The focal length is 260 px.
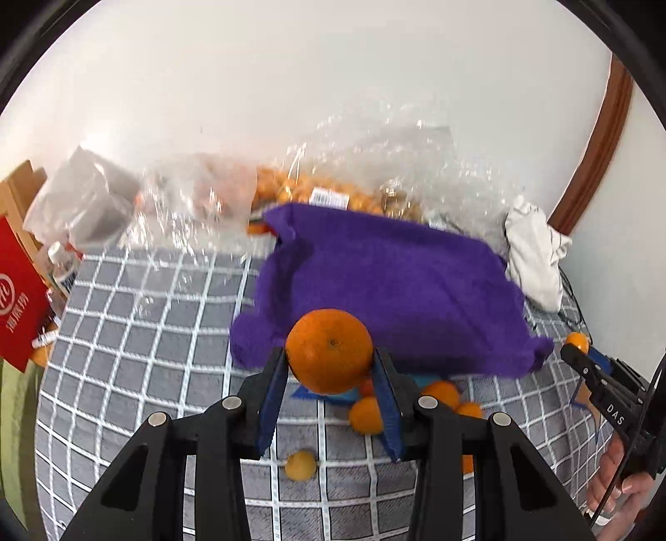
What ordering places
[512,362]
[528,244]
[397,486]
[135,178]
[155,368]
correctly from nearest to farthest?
[397,486] < [155,368] < [512,362] < [528,244] < [135,178]

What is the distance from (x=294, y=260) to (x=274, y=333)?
0.365ft

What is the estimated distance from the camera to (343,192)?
1.243 ft

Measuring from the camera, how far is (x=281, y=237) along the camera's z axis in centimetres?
28.3

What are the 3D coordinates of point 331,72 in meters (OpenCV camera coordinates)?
(0.005, -0.340, 0.297)

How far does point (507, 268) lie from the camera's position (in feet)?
1.28

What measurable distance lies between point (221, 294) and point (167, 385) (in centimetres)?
11.3

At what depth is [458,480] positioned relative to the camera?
43 millimetres

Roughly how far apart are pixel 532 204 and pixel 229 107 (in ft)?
2.31

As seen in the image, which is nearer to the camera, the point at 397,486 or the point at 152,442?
the point at 152,442

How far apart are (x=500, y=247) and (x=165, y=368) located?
56.6 centimetres

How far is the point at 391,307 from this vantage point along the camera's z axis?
28.7 centimetres

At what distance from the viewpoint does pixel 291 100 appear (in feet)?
1.09

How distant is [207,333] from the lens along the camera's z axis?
0.23 metres

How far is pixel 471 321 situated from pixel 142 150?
0.64m

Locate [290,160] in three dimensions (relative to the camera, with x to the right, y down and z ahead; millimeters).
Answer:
(-59, -199, 358)

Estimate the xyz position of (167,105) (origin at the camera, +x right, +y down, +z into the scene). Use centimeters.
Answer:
(-28.5, -32.4, 29.7)

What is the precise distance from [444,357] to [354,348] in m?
0.16

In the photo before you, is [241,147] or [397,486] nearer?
[397,486]

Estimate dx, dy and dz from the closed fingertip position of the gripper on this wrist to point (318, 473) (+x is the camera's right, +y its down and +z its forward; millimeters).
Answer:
(-8, 115, 38)

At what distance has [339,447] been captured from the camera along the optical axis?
0.19 m

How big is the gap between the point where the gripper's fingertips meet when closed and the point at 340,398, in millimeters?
108

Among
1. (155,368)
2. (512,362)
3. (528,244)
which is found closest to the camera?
(155,368)

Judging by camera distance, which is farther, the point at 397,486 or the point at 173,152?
the point at 173,152

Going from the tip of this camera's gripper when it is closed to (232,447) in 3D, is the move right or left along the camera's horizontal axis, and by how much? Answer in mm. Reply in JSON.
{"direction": "left", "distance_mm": 27}

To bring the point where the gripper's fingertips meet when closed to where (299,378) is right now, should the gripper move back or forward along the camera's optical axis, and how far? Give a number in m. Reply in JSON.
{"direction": "back", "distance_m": 0.022}

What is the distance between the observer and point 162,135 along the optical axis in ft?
1.11
